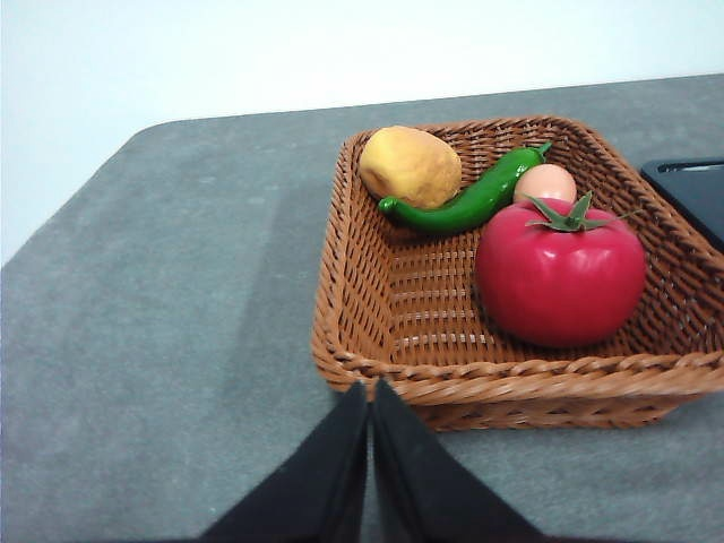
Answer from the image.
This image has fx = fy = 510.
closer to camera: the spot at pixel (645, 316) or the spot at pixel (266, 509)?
The spot at pixel (266, 509)

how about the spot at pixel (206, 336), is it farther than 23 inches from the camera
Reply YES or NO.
NO

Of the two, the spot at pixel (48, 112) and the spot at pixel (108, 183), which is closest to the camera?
The spot at pixel (108, 183)

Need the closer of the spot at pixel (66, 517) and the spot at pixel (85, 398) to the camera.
The spot at pixel (66, 517)

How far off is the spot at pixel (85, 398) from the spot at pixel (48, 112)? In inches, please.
21.6 inches

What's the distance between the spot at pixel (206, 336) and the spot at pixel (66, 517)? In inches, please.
4.8 inches

